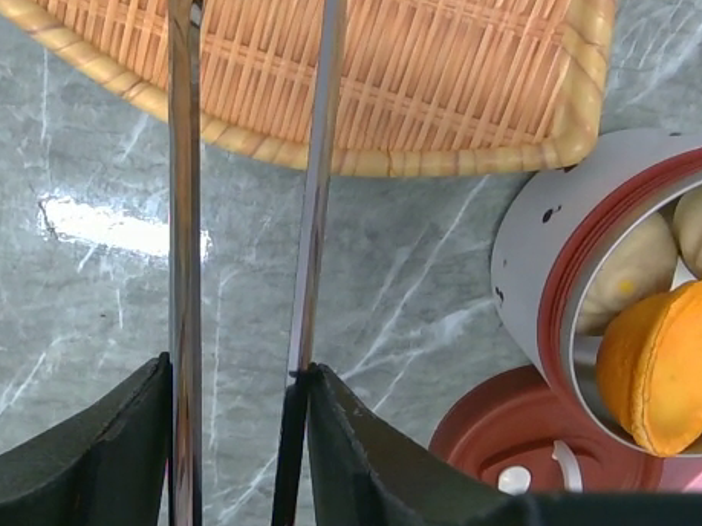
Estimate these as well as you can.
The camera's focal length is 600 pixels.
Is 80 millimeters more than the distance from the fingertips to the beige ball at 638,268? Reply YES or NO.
NO
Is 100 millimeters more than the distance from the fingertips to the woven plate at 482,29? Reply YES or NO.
NO
